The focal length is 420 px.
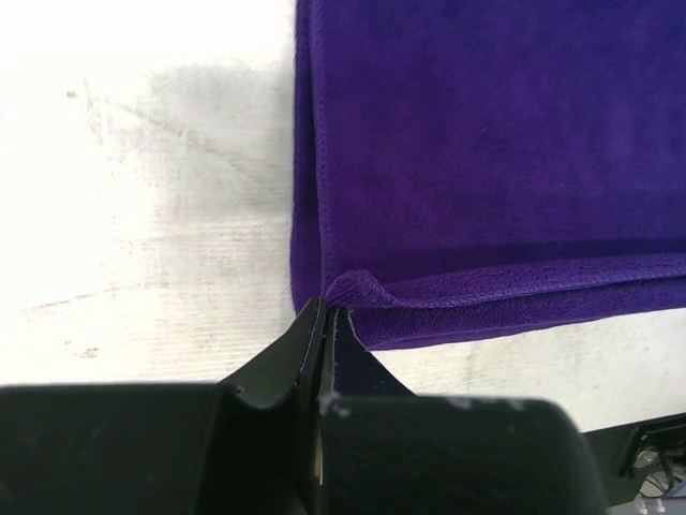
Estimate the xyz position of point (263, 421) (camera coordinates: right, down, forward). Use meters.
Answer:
(-0.008, 0.016, 0.043)

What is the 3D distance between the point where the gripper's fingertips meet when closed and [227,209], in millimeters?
96

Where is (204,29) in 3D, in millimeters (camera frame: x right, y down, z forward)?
(-59, -101, 181)

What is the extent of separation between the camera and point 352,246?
19.3 centimetres

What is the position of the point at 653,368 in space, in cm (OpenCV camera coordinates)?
(29.8, 10.1, 39.7)

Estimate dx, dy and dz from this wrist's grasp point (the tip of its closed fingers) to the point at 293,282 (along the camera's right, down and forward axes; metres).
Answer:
(-0.021, -0.006, 0.081)

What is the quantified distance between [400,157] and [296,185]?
5.3cm

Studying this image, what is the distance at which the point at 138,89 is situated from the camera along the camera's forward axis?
0.183 metres

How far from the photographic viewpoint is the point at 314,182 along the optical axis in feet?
0.646

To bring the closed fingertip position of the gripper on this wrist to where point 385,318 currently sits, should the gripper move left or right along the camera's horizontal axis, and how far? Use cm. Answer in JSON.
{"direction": "right", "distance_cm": 2.2}

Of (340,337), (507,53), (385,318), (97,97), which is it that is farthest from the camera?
(507,53)

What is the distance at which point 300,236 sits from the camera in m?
0.214

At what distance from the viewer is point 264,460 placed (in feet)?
0.175

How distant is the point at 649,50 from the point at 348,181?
18.6cm

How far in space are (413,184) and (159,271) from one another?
0.450 feet

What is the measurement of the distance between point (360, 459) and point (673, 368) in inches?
19.93

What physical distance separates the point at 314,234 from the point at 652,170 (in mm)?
214

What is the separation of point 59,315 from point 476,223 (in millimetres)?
219

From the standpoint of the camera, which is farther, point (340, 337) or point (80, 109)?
point (80, 109)

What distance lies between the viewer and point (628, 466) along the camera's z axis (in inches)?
17.75

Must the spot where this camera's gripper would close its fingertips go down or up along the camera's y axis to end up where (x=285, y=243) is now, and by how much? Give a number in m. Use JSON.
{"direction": "up", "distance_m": 0.028}

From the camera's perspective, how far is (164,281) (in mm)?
222

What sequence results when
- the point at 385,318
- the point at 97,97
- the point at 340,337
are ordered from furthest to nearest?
the point at 97,97 → the point at 385,318 → the point at 340,337

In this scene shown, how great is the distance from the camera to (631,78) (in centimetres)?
23.0

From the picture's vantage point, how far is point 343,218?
192mm

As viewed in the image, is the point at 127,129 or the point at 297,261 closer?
the point at 127,129
